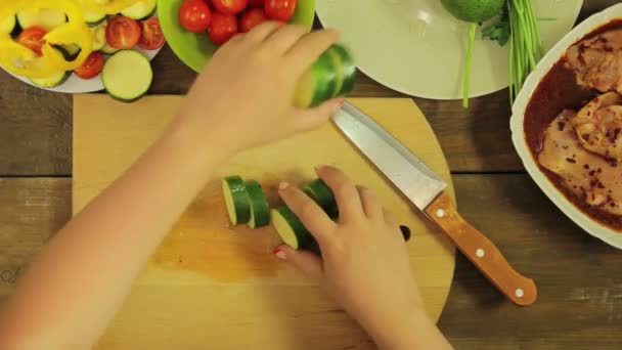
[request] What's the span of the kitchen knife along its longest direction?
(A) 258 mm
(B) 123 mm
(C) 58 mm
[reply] A
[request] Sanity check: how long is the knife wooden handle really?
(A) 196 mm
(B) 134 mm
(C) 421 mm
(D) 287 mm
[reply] B
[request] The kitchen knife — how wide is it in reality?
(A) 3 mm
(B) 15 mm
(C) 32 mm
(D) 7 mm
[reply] C
